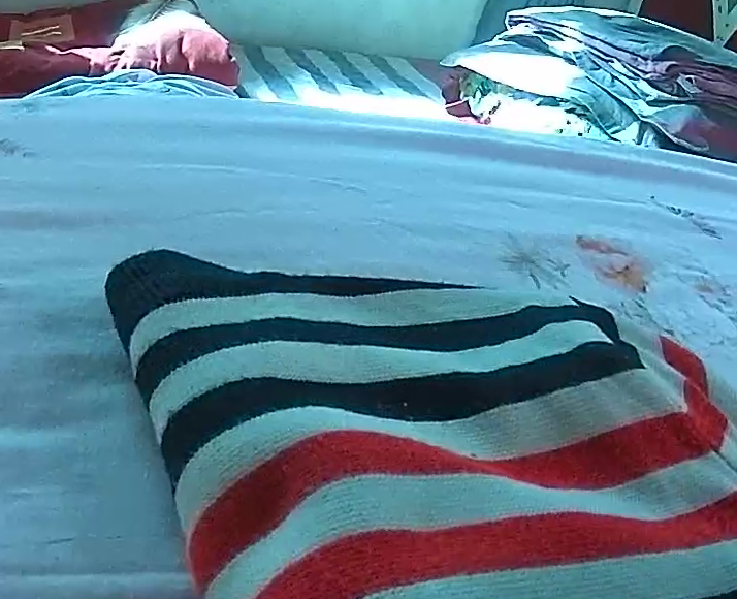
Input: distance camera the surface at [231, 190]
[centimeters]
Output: Around 43 centimeters.
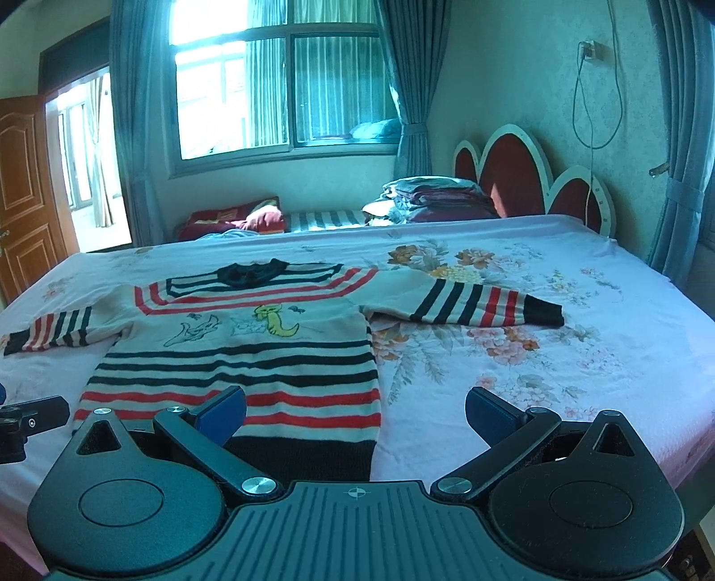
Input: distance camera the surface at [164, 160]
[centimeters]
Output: Around 190 centimeters.
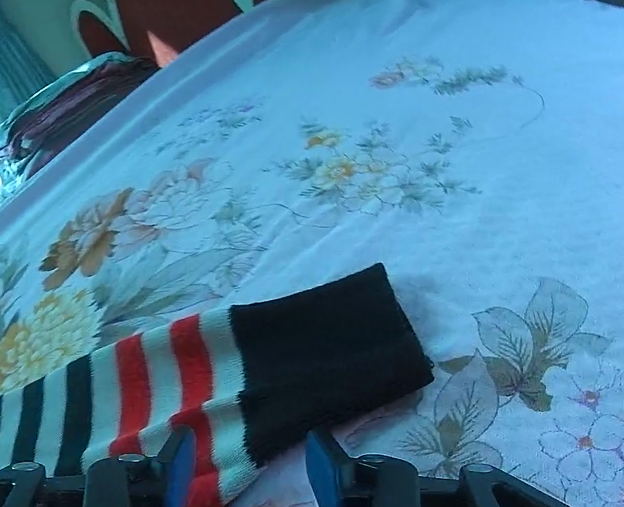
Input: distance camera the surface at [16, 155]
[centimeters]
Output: Around 95 centimeters.
